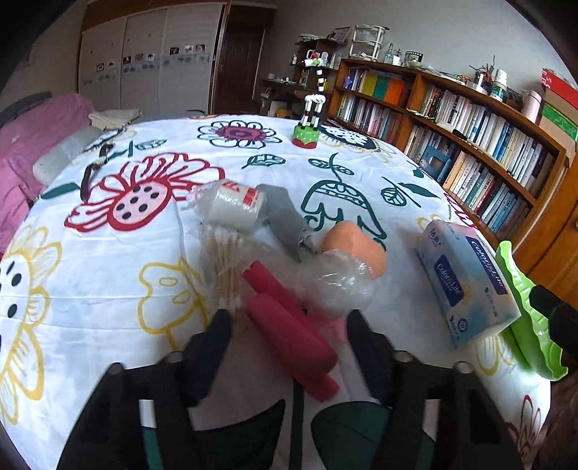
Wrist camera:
How much distance lies between the red foam tubes at (289, 325) and the bed at (108, 275), point to point? [centimetres] Just the number. Answer: 14.6
Find the distance between the red foam tubes at (289, 325) and the camera. [centimetres] Just the number. Answer: 11.0
Find the distance between the cotton swab bag at (226, 269) and the surface at (138, 288). [centimetres] Just the number. Answer: 7.0
Can you tell how far the surface at (130, 363) is from the camera? [centimetres] Just the number. Answer: 9.9
Looking at this photo, is the bagged cotton ball at (340, 286) or the cotton swab bag at (226, 269) farther from where the picture was taken? Answer: cotton swab bag
Report the depth value at the bed at (108, 275). [centimetres] Just the number. Answer: 13.2
What's the distance from my viewpoint to the surface at (433, 323)? [centimetres] Just the number. Answer: 16.3
